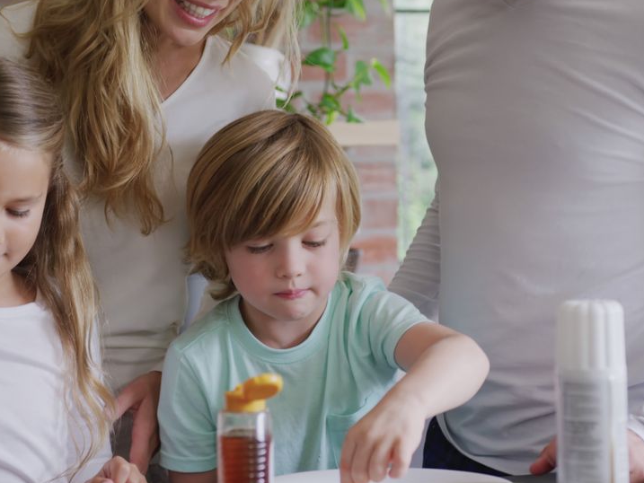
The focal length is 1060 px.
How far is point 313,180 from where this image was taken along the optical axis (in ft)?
4.36

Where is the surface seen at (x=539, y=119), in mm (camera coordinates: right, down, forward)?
(266, -149, 1300)

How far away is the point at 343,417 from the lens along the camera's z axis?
1.32 meters

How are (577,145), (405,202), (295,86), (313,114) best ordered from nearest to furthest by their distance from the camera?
(577,145) < (295,86) < (313,114) < (405,202)

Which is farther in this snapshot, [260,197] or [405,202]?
[405,202]

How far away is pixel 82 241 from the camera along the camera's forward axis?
142 cm

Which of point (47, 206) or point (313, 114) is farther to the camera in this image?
point (313, 114)

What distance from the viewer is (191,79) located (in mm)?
1500

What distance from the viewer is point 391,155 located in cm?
304

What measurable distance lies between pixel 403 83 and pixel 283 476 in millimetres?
2470

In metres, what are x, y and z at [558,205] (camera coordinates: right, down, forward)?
(0.29, -0.04, 1.28)

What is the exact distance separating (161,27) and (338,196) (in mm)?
338

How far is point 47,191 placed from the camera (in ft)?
4.46

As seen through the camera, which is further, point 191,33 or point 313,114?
point 313,114

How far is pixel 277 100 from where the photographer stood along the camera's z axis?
8.30ft

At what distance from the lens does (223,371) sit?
1.33 m

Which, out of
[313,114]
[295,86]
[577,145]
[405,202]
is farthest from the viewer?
[405,202]

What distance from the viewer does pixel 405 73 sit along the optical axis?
3422 mm

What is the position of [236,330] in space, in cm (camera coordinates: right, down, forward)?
(-11, 12, 136)

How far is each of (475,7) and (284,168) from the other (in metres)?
0.35

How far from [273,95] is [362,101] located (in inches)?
57.6

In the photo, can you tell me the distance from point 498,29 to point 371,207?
163 cm

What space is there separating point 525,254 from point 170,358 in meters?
0.47
